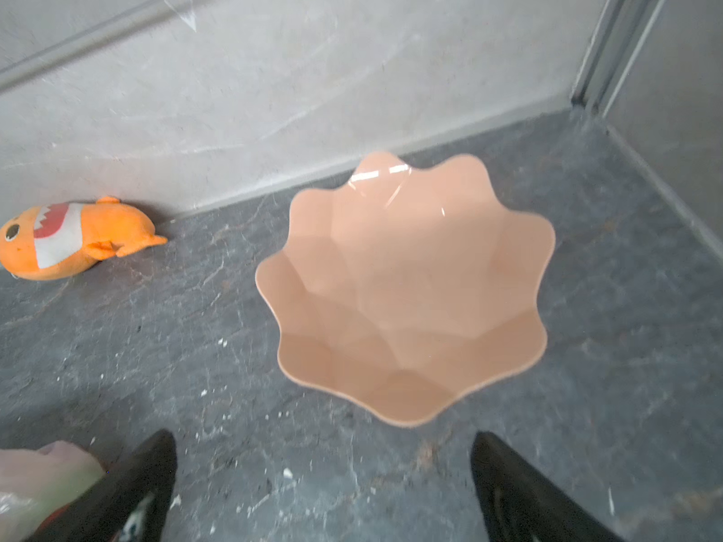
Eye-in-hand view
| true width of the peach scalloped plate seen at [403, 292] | 24.4 centimetres. |
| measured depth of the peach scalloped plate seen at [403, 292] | 32.6 centimetres. |
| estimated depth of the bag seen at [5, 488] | 23.8 centimetres. |
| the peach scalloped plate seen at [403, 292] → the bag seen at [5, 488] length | 37.2 centimetres. |
